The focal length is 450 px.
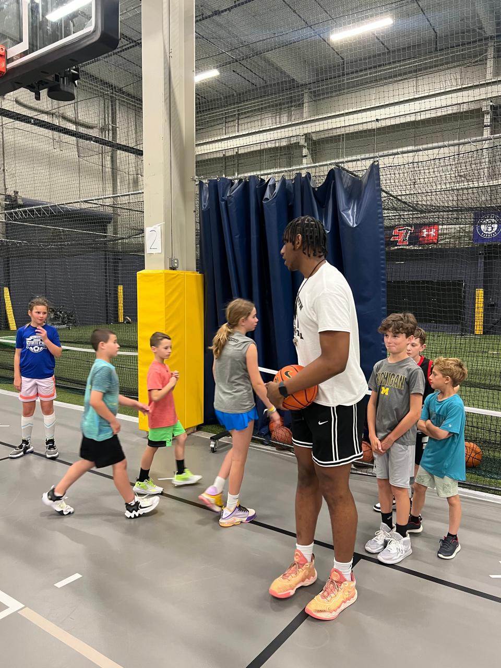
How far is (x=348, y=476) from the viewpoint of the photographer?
1.84m

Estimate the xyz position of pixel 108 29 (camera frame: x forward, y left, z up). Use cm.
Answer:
(275, 87, 187)

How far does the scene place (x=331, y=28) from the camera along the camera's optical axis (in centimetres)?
984

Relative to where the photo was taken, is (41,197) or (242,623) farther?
(41,197)

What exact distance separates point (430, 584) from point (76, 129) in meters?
12.2

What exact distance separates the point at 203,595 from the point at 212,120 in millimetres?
12225

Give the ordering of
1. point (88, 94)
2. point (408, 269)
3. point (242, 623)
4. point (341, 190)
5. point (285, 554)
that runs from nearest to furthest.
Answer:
1. point (242, 623)
2. point (285, 554)
3. point (341, 190)
4. point (408, 269)
5. point (88, 94)

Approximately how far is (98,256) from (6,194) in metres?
3.85

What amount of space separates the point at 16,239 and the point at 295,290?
1227 centimetres

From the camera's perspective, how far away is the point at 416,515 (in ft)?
8.44

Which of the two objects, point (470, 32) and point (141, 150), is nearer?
point (470, 32)

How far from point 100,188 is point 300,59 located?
24.7 ft

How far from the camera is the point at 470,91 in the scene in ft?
32.3

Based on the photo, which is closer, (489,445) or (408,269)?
(489,445)

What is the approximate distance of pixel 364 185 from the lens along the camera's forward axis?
11.8ft

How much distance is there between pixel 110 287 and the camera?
15.3m

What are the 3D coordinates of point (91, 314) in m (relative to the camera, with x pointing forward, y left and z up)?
(15.63, 5.56, 0.68)

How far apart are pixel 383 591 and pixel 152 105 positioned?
413cm

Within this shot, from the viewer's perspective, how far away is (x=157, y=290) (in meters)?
4.00

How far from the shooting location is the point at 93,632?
1.81m

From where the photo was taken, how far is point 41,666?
1651mm

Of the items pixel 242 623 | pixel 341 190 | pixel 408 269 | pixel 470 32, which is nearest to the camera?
pixel 242 623

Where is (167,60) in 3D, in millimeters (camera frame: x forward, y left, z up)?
(4023, 747, 2453)
